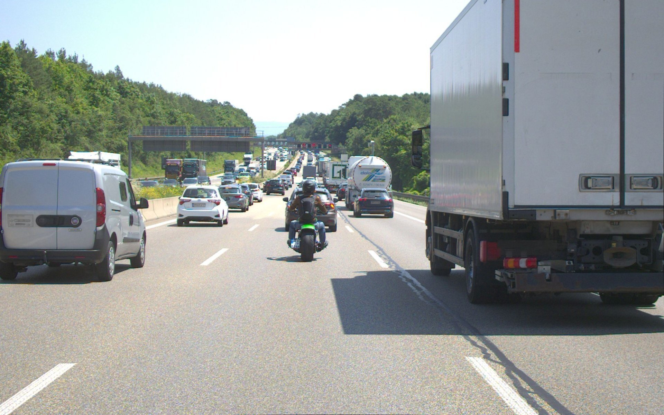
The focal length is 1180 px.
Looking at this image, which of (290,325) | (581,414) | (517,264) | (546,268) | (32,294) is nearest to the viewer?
(581,414)

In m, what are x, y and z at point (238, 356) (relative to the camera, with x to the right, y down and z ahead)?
(-0.81, 1.35, 10.52)

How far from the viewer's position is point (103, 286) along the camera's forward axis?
17.5 metres

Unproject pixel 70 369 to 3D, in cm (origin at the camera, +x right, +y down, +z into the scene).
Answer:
(-215, 137, 979)

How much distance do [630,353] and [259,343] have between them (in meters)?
3.53

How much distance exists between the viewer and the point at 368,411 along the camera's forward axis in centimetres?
819

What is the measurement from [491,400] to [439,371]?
1334 millimetres

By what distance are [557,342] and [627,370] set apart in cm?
183

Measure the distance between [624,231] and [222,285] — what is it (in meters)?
7.23

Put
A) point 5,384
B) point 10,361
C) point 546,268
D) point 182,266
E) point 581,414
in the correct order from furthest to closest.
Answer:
point 182,266
point 546,268
point 10,361
point 5,384
point 581,414

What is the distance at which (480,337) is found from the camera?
39.9ft

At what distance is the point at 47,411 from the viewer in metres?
7.86

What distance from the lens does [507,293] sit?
48.3 feet

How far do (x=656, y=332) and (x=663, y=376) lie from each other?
3.03 meters

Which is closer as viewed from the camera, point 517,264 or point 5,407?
point 5,407

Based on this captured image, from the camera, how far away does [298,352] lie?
10913mm

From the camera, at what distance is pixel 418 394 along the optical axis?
28.7ft

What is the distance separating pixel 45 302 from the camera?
1510 cm

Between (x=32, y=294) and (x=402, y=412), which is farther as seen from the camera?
(x=32, y=294)

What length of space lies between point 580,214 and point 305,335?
3093mm

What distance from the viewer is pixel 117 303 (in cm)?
1516

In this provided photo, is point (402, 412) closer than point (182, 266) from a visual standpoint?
Yes

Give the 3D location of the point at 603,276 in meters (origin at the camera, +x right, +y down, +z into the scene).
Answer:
(3.00, 0.80, 12.96)
